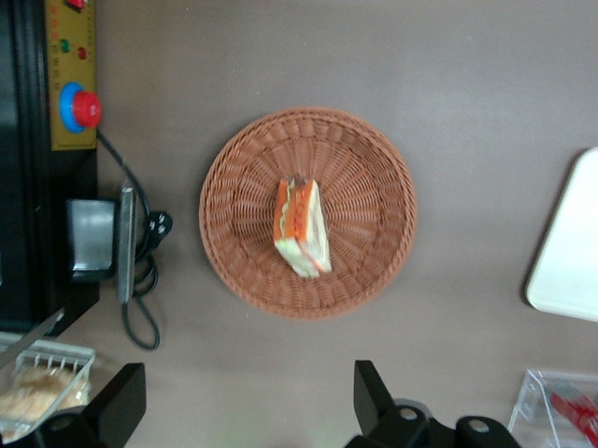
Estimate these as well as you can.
Input: Check if the sandwich near x=302, y=227 is closer to camera than the basket near x=375, y=176. Format: JSON
Output: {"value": true}
Input: What's the length of the vector from the basket near x=375, y=176 to the spot at x=337, y=55? Use mm. Format: JSON
Output: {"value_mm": 175}
Input: How far is the spot at x=157, y=147 from where the picture was taken? Use mm. Format: JSON
Output: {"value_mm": 512}
Input: What is the distance between the camera and the spot at x=550, y=349? Use mm. Format: JSON
Output: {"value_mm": 609}
